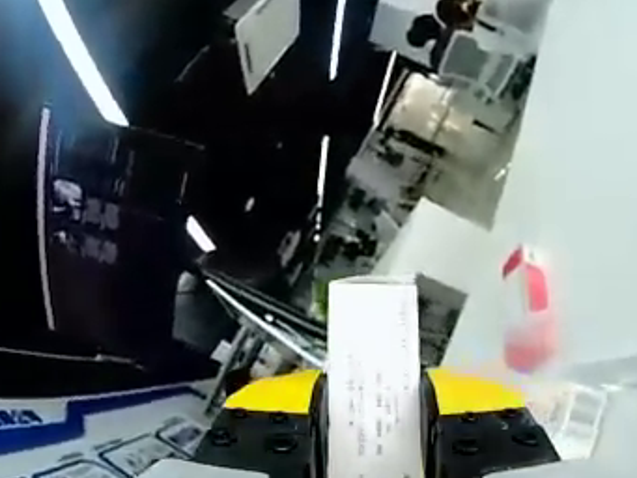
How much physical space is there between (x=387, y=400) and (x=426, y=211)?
2082mm

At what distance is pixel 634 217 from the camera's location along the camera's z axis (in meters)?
0.229

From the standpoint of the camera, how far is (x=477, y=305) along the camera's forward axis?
0.520m

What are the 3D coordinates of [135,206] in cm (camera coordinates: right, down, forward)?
(-38.2, -5.9, 76.1)

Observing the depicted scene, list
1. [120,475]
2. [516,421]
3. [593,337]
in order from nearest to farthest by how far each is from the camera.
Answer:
[516,421] → [593,337] → [120,475]

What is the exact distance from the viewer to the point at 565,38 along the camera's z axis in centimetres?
56.3

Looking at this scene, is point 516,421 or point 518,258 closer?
point 516,421

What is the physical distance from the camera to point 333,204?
507.2 centimetres

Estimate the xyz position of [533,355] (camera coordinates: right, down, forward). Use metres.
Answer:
(0.186, 0.109, 0.305)

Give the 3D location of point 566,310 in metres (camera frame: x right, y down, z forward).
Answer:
(0.205, 0.066, 0.282)

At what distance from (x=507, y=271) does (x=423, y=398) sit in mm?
351

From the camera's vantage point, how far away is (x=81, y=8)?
5.225 ft

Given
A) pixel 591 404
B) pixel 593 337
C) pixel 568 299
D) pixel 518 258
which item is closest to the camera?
pixel 591 404

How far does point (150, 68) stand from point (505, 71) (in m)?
2.522

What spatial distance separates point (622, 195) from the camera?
0.836ft

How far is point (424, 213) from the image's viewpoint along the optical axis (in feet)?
6.869

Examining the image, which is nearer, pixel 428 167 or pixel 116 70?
pixel 116 70

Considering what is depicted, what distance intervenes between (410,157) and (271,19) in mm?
2367

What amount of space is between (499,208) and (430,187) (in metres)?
4.120

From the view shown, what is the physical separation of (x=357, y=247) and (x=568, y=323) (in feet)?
15.585

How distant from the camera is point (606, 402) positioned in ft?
0.600

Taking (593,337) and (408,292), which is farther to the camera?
(593,337)

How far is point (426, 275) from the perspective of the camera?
6.582 ft
